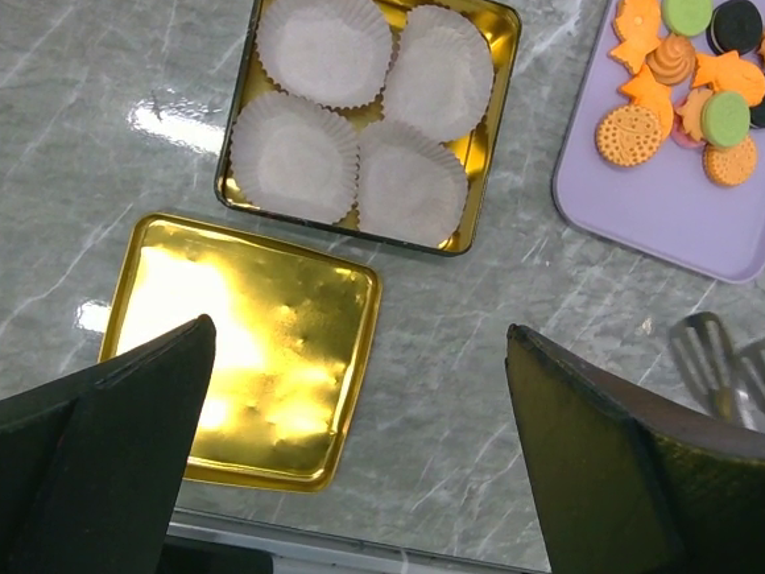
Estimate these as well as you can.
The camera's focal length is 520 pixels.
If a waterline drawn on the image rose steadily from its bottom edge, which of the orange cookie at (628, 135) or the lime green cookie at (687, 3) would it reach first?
The orange cookie
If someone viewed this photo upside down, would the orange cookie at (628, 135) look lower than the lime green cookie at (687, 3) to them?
No
